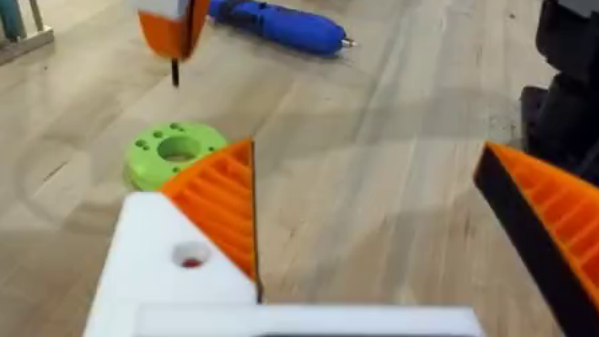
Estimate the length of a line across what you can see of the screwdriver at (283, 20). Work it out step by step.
Actual span ≈ 4.4 cm
Endpoints: (278, 42), (286, 8)
Span in pixels = sqrt((286 - 278)^2 + (42 - 8)^2) = 35 px
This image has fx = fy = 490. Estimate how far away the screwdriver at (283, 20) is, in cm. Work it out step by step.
Distance = focal length * actual span / span in pixels = 490 * 4.4 / 35 = 61.6 cm
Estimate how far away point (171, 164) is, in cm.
40.4
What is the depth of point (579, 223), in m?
0.166
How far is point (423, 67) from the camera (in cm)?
60.3
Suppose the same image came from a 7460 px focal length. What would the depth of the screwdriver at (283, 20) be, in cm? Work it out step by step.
Distance = focal length * actual span / span in pixels = 7460 * 4.4 / 35 = 937.8 cm
